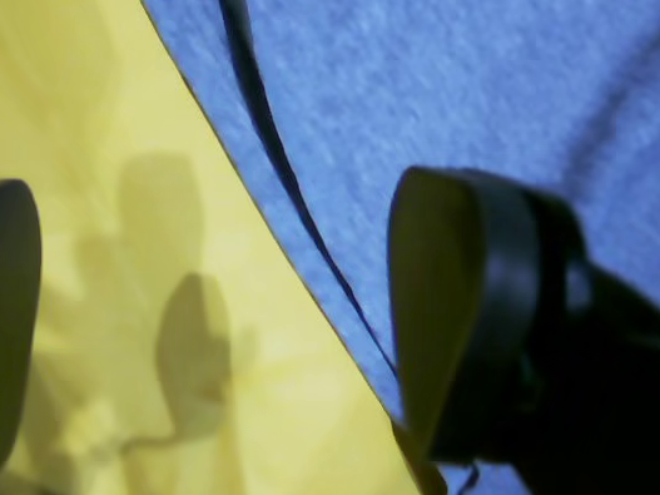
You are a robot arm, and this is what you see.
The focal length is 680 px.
camera to the point at (145, 82) longer than camera to the point at (630, 125)? Return a boolean. Answer: False
What's the z-distance of the point at (53, 124) from the camera? Use a full sentence. Answer: The camera is separated from the point at (53, 124) by 6.8 inches.
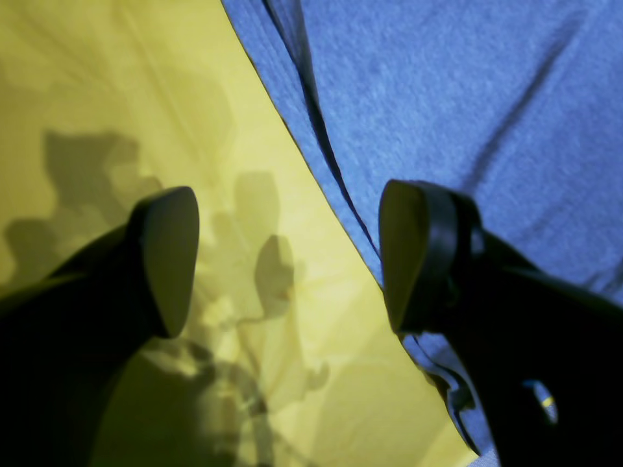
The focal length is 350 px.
What's the z-distance of the point at (329, 236) from the camera? Use a full sentence. Answer: The camera is separated from the point at (329, 236) by 8.1 inches.
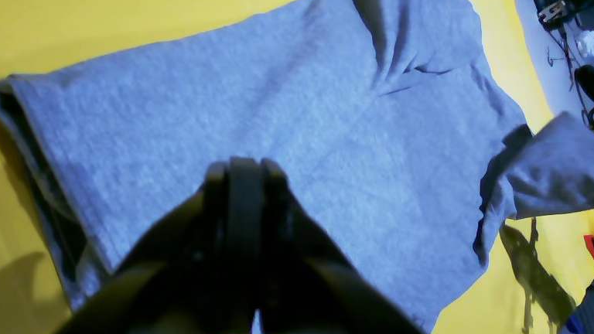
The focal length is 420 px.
What's the z-distance of the point at (422, 156) from the camera? Use a full sentence. Answer: The camera is separated from the point at (422, 156) by 18.2 inches.
